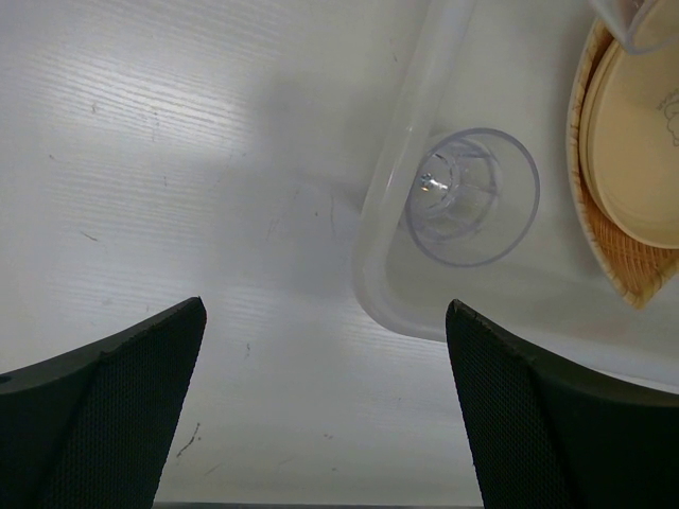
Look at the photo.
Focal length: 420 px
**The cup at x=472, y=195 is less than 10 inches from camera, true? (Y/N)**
N

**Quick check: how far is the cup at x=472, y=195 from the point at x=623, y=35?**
5.7 inches

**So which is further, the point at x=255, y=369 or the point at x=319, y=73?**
the point at x=255, y=369

